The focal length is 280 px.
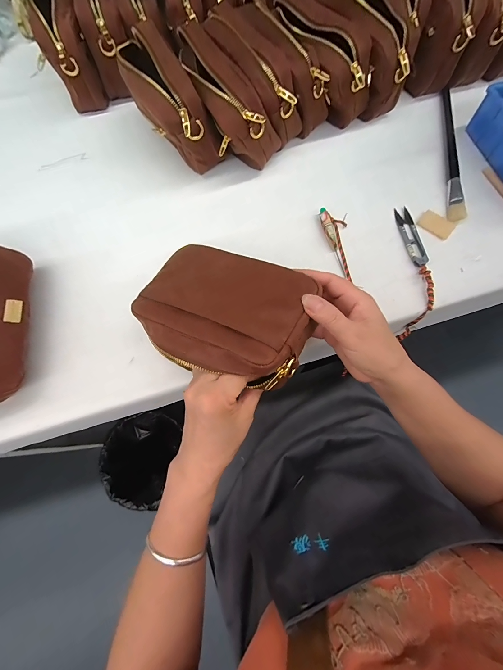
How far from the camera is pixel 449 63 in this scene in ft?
1.514

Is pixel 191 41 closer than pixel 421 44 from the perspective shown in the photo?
Yes

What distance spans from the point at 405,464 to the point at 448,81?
0.657 m

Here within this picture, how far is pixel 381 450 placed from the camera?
0.452 metres

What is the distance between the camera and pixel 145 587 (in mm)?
245

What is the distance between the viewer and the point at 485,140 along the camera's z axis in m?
0.451

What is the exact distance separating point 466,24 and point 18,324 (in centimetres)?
75.1

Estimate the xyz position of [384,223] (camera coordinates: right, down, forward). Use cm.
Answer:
(20.0, -16.9, 42.0)

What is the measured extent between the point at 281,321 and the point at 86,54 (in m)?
0.558

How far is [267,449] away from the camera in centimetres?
47.8

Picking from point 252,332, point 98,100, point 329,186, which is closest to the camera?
point 252,332

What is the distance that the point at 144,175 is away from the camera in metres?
0.462

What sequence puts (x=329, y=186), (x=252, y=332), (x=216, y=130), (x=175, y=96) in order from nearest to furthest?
(x=252, y=332) → (x=175, y=96) → (x=216, y=130) → (x=329, y=186)

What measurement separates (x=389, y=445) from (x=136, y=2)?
0.798m

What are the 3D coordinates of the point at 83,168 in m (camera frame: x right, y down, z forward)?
(-0.279, -0.276, 0.463)

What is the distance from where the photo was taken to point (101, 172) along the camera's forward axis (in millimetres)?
459

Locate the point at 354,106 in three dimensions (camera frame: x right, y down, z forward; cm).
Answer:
(16.6, -36.7, 45.0)

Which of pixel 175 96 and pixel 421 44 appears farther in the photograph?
pixel 421 44

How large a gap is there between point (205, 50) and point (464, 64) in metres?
0.443

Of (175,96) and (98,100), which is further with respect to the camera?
(98,100)

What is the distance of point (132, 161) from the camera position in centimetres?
47.1

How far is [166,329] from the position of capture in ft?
0.894

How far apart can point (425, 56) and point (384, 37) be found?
0.447ft
